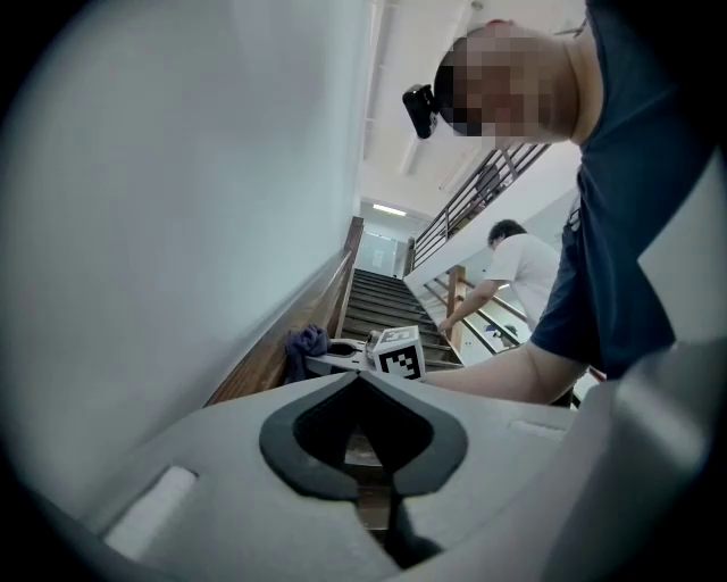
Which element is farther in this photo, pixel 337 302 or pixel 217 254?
pixel 337 302

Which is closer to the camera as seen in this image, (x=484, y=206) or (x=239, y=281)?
(x=239, y=281)

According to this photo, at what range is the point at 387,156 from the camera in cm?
411.0

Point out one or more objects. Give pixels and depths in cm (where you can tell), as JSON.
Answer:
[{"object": "stairs", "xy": [381, 301], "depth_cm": 245.8}, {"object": "cloth", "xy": [303, 346], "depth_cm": 25.5}, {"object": "handrail", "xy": [335, 299]}]

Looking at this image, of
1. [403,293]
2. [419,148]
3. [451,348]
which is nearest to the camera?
[451,348]

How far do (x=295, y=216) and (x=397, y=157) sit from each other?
522.3cm

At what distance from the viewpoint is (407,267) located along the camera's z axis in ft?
12.741

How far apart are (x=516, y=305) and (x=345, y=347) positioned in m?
2.893

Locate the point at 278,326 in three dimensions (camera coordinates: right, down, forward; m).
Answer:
(-0.161, 0.071, 0.303)

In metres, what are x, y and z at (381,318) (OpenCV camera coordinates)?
(0.210, 0.353, 2.023)

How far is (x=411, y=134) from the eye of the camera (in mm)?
3351

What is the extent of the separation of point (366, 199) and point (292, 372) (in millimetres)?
4815

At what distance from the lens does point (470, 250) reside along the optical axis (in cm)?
171.4

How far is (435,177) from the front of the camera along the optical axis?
426.5 centimetres

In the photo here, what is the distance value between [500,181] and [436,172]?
134.40 inches

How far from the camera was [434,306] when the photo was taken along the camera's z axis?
2.612m

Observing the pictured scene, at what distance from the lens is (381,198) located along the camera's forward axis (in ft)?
14.086

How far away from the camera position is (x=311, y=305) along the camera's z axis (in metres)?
0.413
